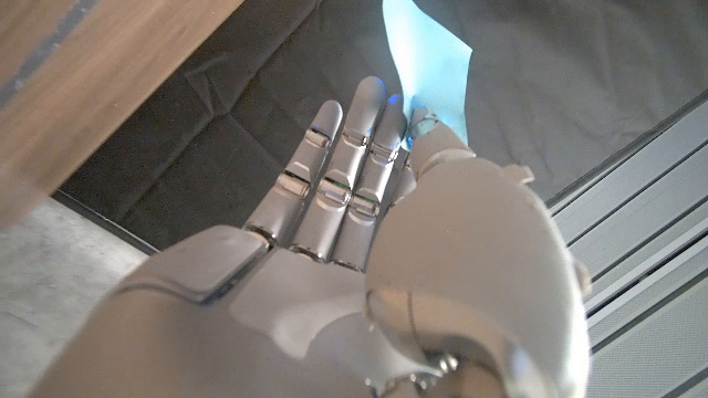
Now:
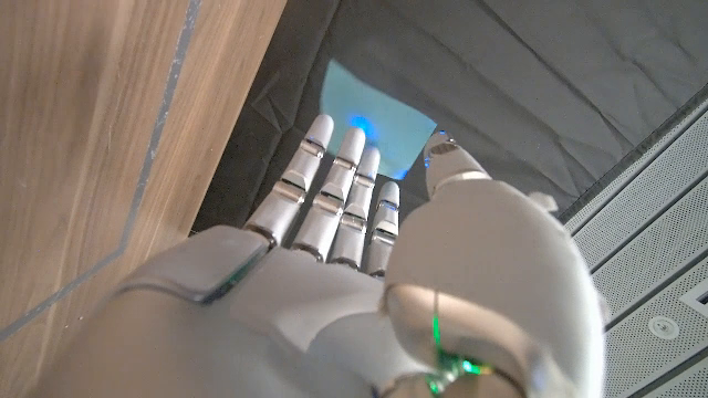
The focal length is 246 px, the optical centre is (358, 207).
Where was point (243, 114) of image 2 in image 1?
[172, 80]
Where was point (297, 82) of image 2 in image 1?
[243, 72]
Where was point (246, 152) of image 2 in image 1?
[163, 121]
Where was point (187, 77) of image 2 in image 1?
[101, 17]
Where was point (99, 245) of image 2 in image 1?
out of view
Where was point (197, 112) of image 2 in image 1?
[106, 58]
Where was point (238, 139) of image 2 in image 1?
[157, 105]
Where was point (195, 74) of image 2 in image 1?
[113, 18]
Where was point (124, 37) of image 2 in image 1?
out of view
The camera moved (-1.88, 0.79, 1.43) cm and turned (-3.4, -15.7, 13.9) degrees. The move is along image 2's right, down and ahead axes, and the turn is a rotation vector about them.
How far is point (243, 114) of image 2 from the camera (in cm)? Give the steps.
Same point in image 1: (172, 80)
Lens distortion: small, but non-square pixels can throw off triangulation
Depth ≈ 55.2 cm
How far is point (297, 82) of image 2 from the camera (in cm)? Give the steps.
Same point in image 1: (243, 72)
Lens distortion: small, but non-square pixels can throw off triangulation
Depth ≈ 52.7 cm
